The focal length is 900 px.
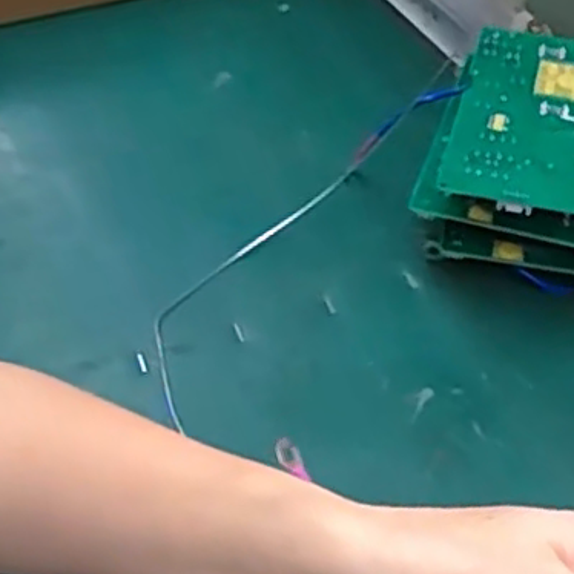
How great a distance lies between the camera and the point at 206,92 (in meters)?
0.543

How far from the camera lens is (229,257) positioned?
45.4 cm

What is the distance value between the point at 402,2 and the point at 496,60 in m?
0.150

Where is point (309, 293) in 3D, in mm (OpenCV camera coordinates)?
(11, 3, 439)

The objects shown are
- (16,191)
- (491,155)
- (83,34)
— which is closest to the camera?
(491,155)

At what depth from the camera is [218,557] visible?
0.278m

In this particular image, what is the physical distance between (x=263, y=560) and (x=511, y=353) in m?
0.191

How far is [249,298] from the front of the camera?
17.27 inches

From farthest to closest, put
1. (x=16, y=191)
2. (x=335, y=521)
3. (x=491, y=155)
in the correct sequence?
(x=16, y=191) > (x=491, y=155) > (x=335, y=521)

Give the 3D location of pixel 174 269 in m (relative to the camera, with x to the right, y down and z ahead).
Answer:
(-0.055, -0.009, 0.448)

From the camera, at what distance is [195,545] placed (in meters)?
0.280

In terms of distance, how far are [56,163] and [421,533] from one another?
1.049ft

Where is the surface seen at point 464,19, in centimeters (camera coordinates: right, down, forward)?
(11.3, -17.0, 56.7)

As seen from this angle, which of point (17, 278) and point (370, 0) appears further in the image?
point (370, 0)

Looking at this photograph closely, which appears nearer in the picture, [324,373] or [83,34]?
[324,373]

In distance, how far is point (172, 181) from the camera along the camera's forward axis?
492 millimetres

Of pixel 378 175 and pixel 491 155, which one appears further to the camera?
pixel 378 175

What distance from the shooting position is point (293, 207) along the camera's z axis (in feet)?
1.553

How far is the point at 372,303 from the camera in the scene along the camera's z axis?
439 mm

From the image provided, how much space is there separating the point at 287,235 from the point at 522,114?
131 millimetres

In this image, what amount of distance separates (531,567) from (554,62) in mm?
287

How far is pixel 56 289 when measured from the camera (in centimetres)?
43.5

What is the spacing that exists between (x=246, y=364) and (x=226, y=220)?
8.9 cm
